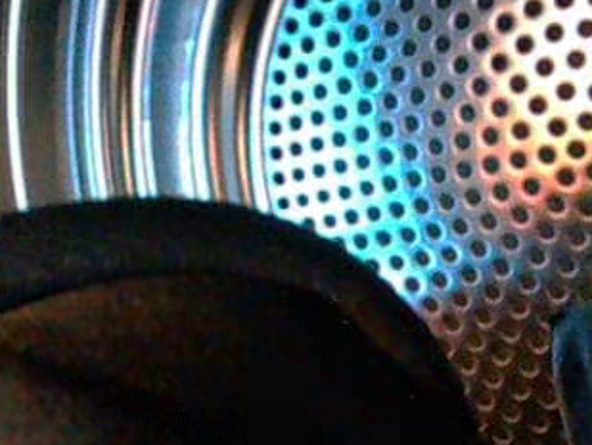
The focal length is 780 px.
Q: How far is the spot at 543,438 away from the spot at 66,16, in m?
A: 0.307
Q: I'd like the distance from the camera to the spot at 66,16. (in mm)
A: 370
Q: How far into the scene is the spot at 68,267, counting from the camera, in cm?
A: 6.4
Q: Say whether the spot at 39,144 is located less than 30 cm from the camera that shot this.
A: no
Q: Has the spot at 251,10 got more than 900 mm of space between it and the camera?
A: no
